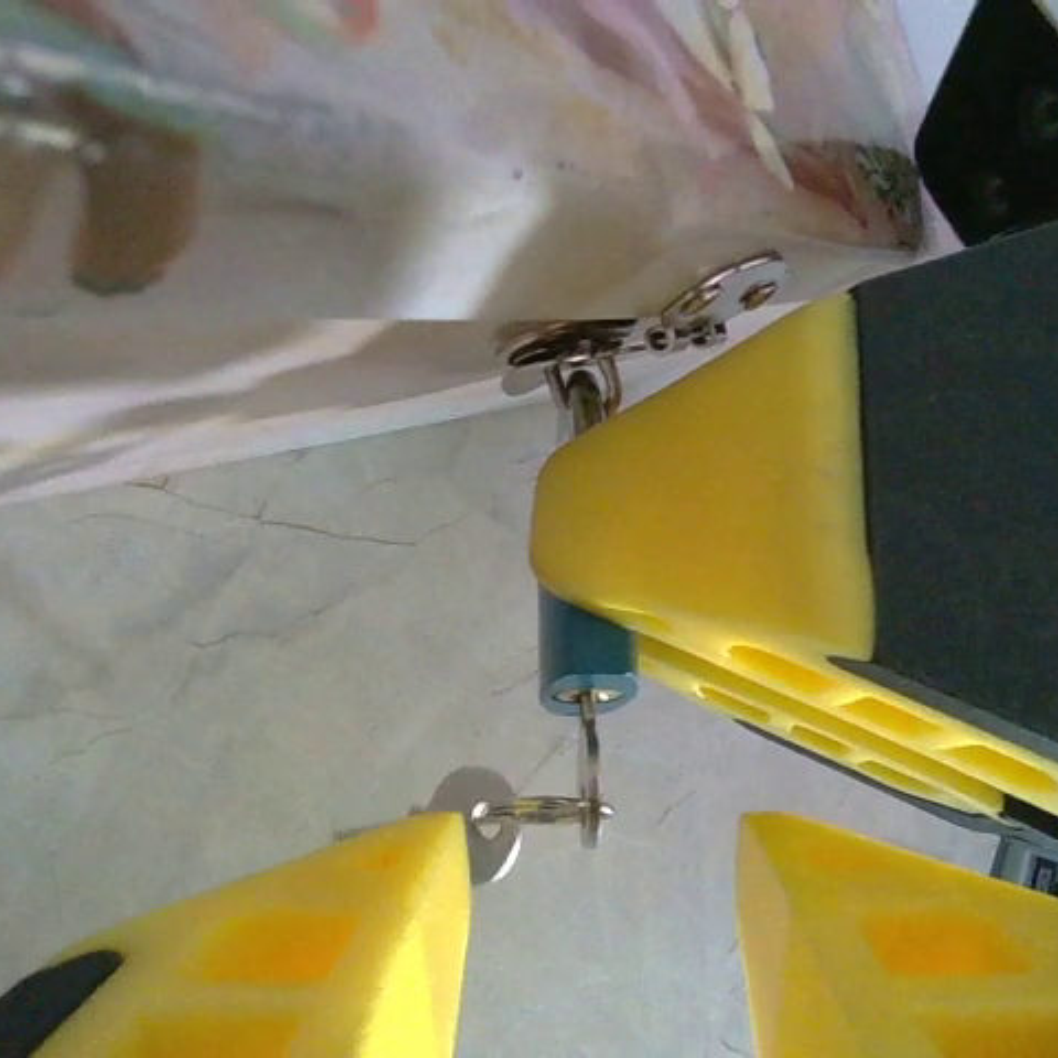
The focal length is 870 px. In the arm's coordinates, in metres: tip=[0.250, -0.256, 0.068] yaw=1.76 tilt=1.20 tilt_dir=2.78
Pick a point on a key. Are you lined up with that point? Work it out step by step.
Key: pixel (479, 801)
Going straight down, the gripper lands at: (603, 859)
Error right in the image ~ 0.031 m, after correcting for the viewing angle (in raw pixels, the point is left of the landing spot)
Error up in the image ~ 0.015 m
Image right, in the arm's axes = (cos(yaw), sin(yaw)) = (cos(1.76), sin(1.76)) = (-0.188, 0.982)
Image up, in the arm's axes = (-sin(yaw), cos(yaw)) = (-0.982, -0.188)
Move = error right * image right + error up * image up = 0.031 * (-0.188, 0.982) + 0.015 * (-0.982, -0.188) = (-0.021, 0.028) m
Goal = tip + move = (0.250, -0.256) + (-0.021, 0.028) = (0.229, -0.228) m
Length of the move = sqrt((-0.021)**2 + 0.028**2) = 0.035 m
Lined up (within 0.02 m)? 0.035 >= 0.02, so no
